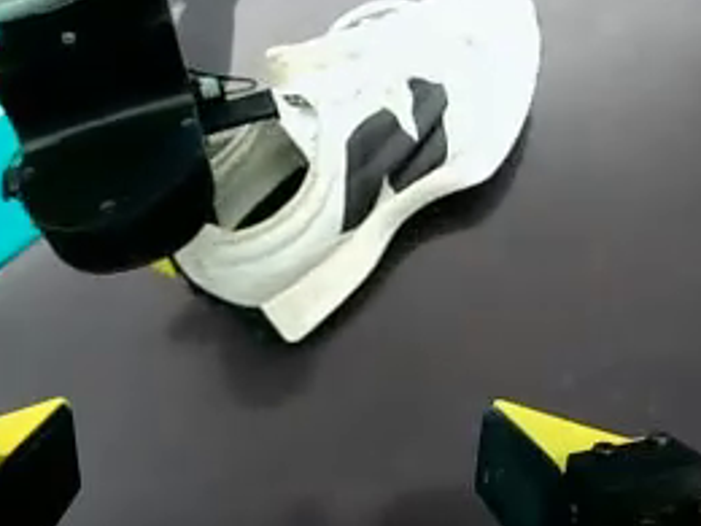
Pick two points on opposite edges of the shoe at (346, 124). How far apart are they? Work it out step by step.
Actual span ≈ 12.3 cm
Edges: (283, 50), (420, 209)
Span in the image = √((420 − 283)² + (209 − 50)²) = 210 px
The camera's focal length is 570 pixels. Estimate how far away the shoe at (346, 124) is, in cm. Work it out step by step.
Depth = focal length × actual span / span in the image = 570 × 12.3 / 210 = 33.4 cm
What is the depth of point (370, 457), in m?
0.31
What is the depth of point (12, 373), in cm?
46.0
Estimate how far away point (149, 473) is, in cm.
35.5
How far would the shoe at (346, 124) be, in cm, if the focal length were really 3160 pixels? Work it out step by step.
Depth = focal length × actual span / span in the image = 3160 × 12.3 / 210 = 185.1 cm
